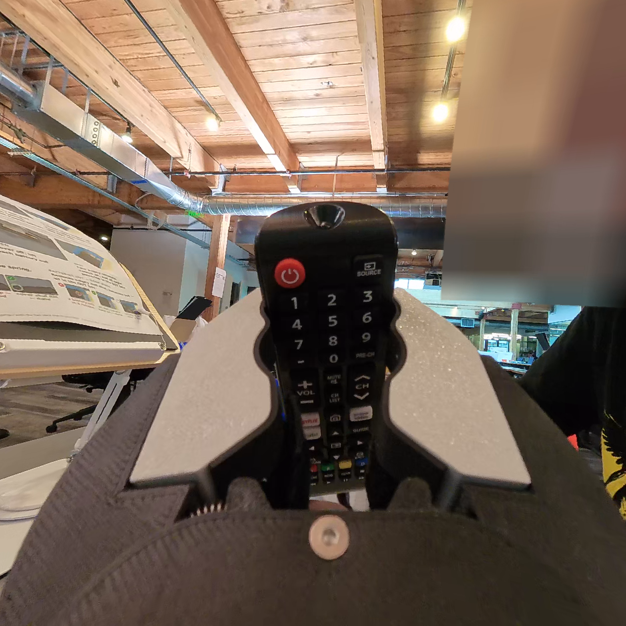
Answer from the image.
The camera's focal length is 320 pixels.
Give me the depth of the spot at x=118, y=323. 447 millimetres
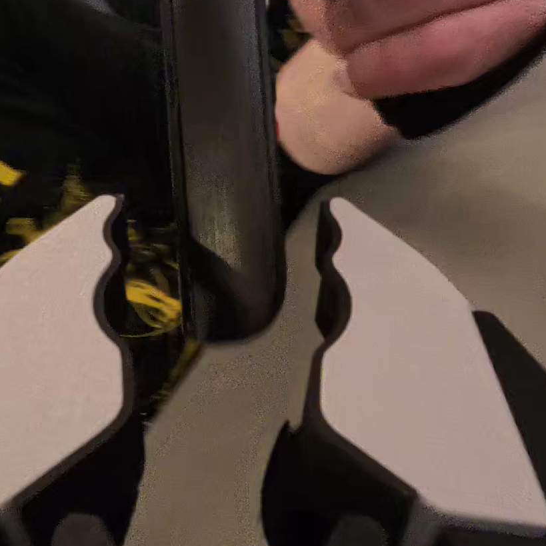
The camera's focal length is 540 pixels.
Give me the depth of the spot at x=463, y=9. 157 millimetres
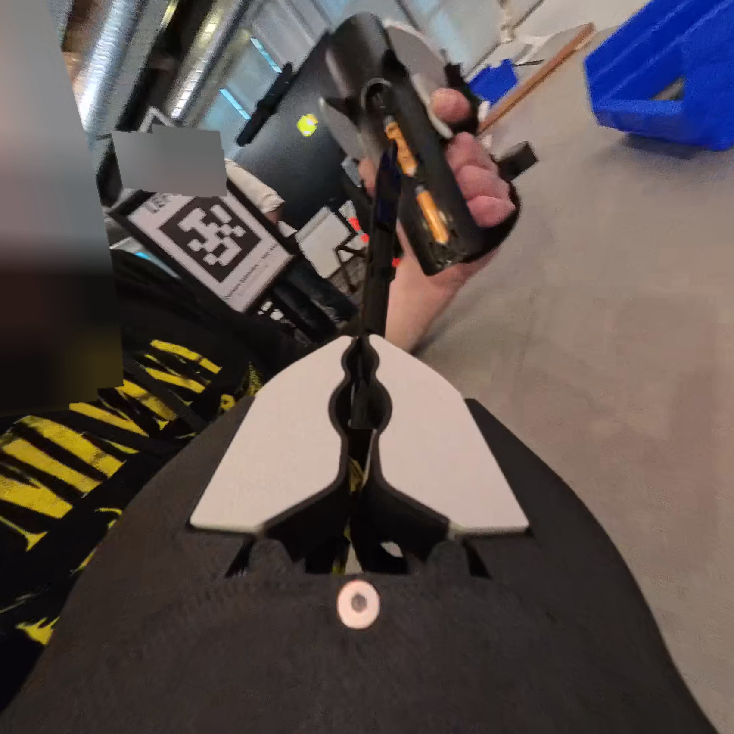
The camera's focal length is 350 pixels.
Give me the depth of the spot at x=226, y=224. 746 millimetres
